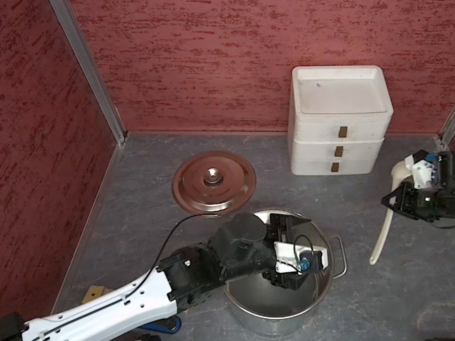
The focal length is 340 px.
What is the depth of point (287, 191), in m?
1.080
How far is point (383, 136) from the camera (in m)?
1.013
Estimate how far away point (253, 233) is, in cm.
50.8
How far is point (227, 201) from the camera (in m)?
1.055
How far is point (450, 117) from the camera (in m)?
1.199
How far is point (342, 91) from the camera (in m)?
1.014
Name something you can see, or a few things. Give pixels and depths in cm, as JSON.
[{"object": "steel pot lid", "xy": [209, 184], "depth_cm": 108.0}, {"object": "white three-drawer box", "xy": [339, 117], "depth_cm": 93.3}]
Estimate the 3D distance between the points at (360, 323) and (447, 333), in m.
0.209
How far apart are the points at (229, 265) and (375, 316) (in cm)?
51.1
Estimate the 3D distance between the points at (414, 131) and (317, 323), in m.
0.792
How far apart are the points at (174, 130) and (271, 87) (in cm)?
40.6
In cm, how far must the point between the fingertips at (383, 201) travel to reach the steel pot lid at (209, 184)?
53.6
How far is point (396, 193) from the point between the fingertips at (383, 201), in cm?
5.0
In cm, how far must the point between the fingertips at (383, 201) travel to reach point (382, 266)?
23.0
